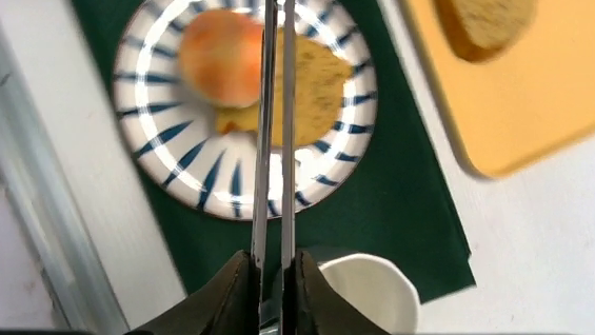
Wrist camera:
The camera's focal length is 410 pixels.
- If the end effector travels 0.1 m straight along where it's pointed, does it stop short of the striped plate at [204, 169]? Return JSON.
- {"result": true}
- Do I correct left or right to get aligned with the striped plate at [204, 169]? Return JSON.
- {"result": "left"}
